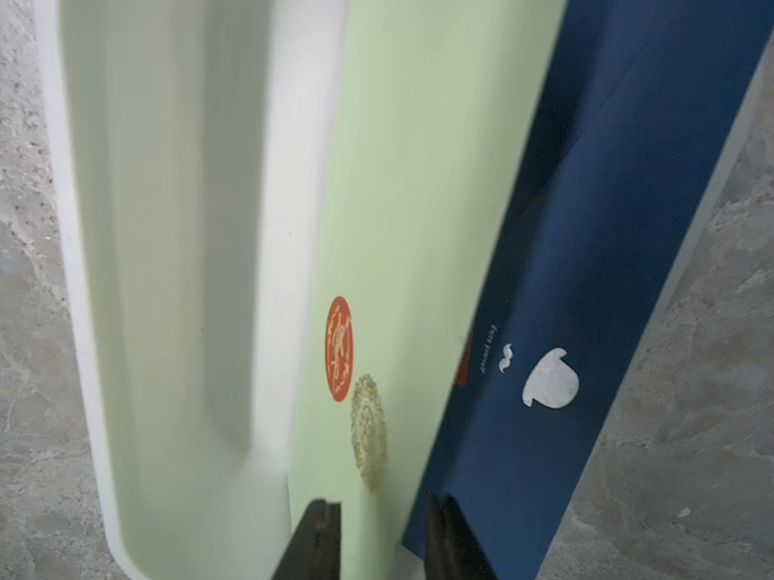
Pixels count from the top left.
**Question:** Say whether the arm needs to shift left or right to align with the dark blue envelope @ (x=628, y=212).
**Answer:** right

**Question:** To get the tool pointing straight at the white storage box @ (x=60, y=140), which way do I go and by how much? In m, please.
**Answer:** left by 0.070 m, up by 0.065 m

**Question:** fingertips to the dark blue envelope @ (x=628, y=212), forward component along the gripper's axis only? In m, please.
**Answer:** approximately 0.048 m

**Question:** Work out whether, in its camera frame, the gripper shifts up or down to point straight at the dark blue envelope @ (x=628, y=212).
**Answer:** up

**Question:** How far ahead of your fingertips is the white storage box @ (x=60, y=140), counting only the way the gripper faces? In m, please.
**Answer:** approximately 0.038 m

